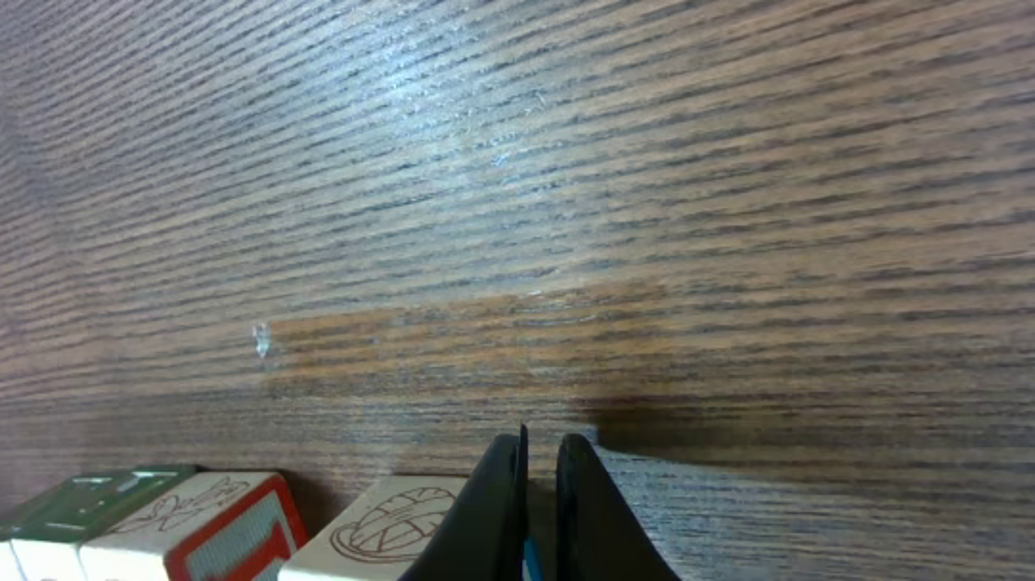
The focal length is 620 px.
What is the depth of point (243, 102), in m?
0.117
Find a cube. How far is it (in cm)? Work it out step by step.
Location: (217, 532)
Endpoints: (113, 526), (301, 526)
Size in pixels = 301 - 113 = 188 px
True size ≈ 3.8 cm
Distance from the camera = focal length × true size / size in pixels = 620 × 3.8 / 188 = 12.5 cm
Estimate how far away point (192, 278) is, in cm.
13.6
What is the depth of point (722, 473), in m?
0.094
